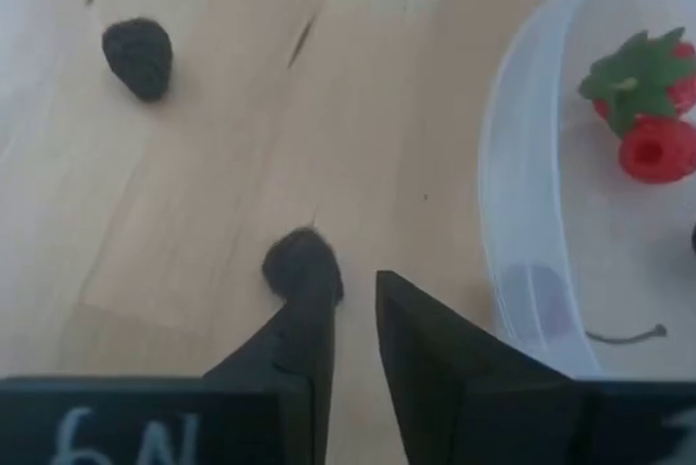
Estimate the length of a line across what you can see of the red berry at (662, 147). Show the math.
Actual size: about 2.3 cm
Edge pixels: (657, 184), (666, 119)
Size in pixels = sqrt((666 - 657)^2 + (184 - 119)^2) = 66 px
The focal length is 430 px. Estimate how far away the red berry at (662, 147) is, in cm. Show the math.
Depth = focal length * actual size / size in pixels = 430 * 2.3 / 66 = 15.0 cm
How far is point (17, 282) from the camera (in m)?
0.136
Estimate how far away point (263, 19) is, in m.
0.177
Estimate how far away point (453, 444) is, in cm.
6.1
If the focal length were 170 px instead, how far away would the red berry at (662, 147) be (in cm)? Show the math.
Depth = focal length * actual size / size in pixels = 170 * 2.3 / 66 = 5.9 cm
